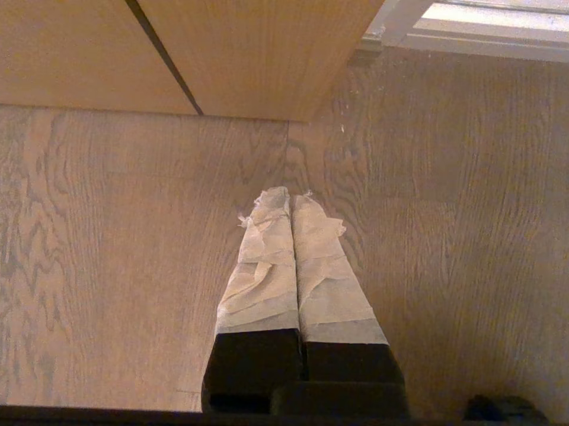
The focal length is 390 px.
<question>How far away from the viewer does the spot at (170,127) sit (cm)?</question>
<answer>Depth: 56.1 centimetres.</answer>
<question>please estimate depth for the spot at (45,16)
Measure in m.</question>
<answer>That's 0.263 metres.</answer>
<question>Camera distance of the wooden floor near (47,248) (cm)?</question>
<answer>The camera is 55.1 centimetres from the wooden floor near (47,248).</answer>
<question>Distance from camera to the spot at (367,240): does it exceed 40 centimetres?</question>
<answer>Yes.</answer>
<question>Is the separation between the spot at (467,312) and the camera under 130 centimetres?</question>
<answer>Yes.</answer>
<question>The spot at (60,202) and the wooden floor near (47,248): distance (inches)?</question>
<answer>Around 2.9 inches.</answer>
